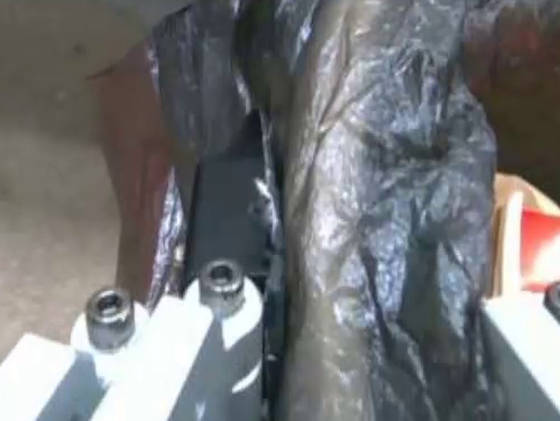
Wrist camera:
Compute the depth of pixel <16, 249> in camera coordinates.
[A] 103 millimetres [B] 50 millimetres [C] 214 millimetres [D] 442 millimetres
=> [D] 442 millimetres
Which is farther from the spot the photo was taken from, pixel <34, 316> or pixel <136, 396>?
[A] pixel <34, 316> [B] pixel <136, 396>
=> [A] pixel <34, 316>
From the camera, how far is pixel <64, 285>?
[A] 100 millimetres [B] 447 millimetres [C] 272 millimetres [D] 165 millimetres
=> [B] 447 millimetres
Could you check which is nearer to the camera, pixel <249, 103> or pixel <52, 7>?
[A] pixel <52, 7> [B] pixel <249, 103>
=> [B] pixel <249, 103>
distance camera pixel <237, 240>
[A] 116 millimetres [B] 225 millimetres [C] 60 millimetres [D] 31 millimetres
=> [A] 116 millimetres
